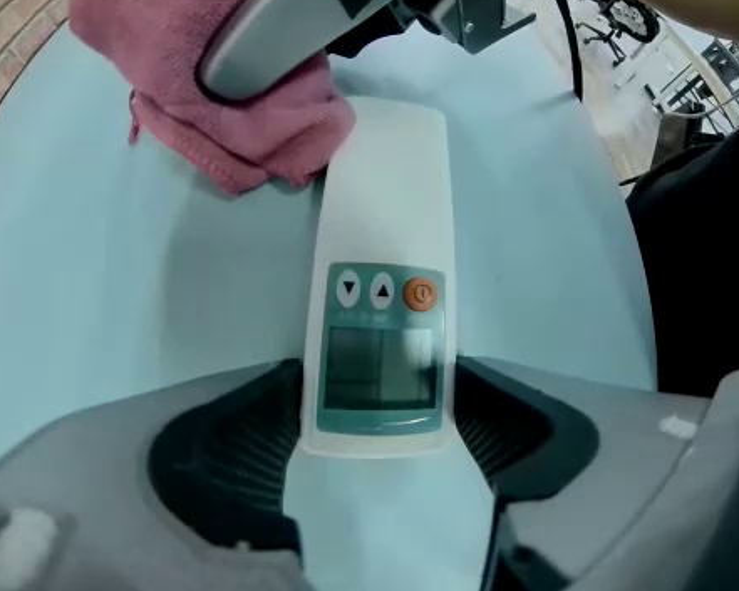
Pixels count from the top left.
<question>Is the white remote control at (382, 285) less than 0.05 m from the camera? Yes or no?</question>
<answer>no</answer>
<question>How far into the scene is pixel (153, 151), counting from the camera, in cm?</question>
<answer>That's 11 cm.</answer>
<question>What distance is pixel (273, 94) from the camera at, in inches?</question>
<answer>3 in, roughly.</answer>
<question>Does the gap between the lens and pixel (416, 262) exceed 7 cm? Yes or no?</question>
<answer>yes</answer>
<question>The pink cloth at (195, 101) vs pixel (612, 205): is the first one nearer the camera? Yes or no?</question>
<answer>yes</answer>
